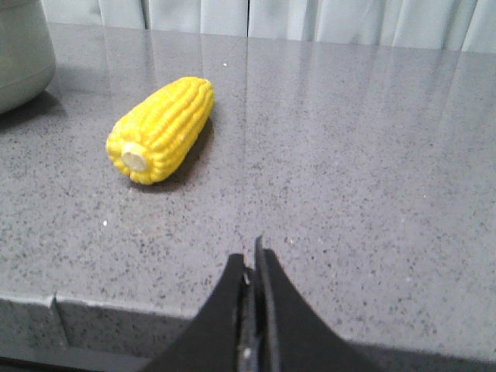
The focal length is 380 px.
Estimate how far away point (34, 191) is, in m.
0.266
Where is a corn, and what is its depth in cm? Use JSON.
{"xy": [150, 141], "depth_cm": 25.2}
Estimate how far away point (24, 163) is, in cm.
29.6
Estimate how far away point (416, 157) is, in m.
0.331
